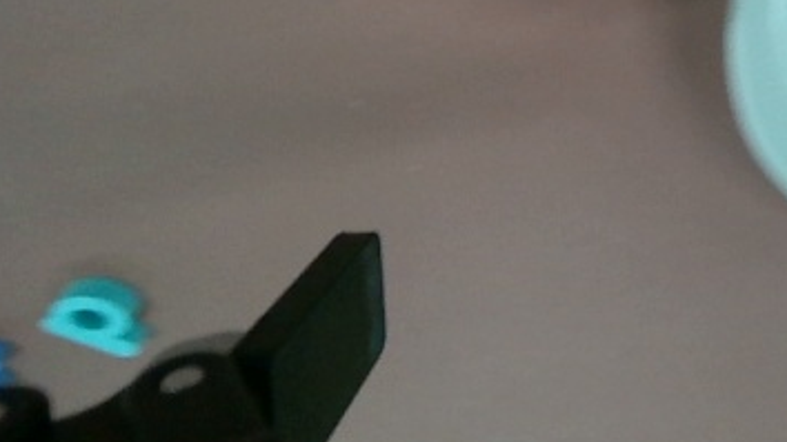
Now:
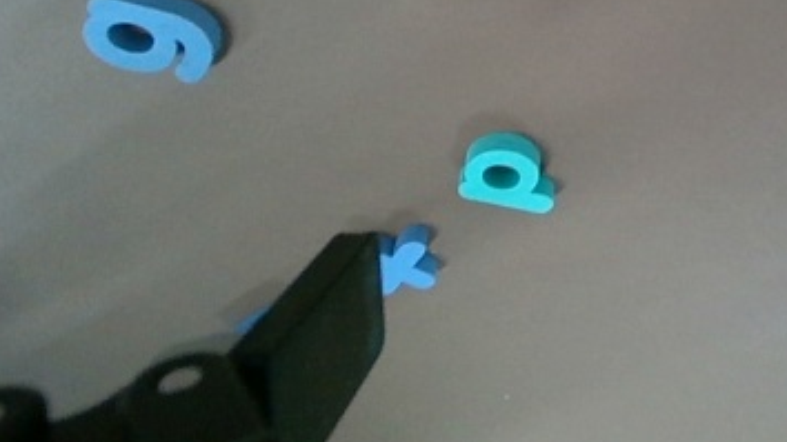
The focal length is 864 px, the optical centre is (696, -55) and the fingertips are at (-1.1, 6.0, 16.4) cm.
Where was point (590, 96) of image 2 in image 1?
[197, 266]
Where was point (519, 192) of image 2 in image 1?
[103, 335]
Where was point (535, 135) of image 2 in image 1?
[139, 287]
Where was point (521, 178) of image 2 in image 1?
[108, 324]
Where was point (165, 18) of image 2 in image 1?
out of view
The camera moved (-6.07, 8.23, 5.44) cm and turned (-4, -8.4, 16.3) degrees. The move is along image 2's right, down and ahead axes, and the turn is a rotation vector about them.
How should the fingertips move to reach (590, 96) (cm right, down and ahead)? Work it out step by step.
Same point in image 1: (197, 266)
Lens distortion: small
With the camera's turn undone = (197, 266) rotated by (4, 8.4, -16.3) degrees = (452, 281)
Shift in y = 281 - 96 = 185 px
Pixels from centre = 281 - (-55) = 336 px
Depth = (focal length * move down - pixels from centre * move ahead) / shift = (864 * 8.23 - 336 * 5.44) / 185 = (7110.72 - 1827.84) / 185 = 5282.88 / 185 = 28.6 cm
Right of the camera = (x - centre x) * depth / focal length = (590 - 696) * 28.6 / 864 = -3.5 cm
Down from the camera = (y - centre y) * depth / focal length = (96 - (-55)) * 28.6 / 864 = 5.0 cm
From the fingertips = (right, down, depth) - fingertips = (-3.5, 5.0, 28.6) - (-1.1, 6.0, 16.4) = (-2.4, -1.0, 12.2) cm
Between the fingers? no
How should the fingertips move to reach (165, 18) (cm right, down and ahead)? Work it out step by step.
Same point in image 1: out of view, so can't triangulate
Depth ~ 23.4 cm
Right of the camera ~ -14.6 cm
Down from the camera ~ 2.0 cm
From the fingertips = (right, down, depth) - fingertips = (-14.6, 2.0, 23.4) - (-1.1, 6.0, 16.4) = (-13.5, -4.0, 7.0) cm
Between the fingers? no
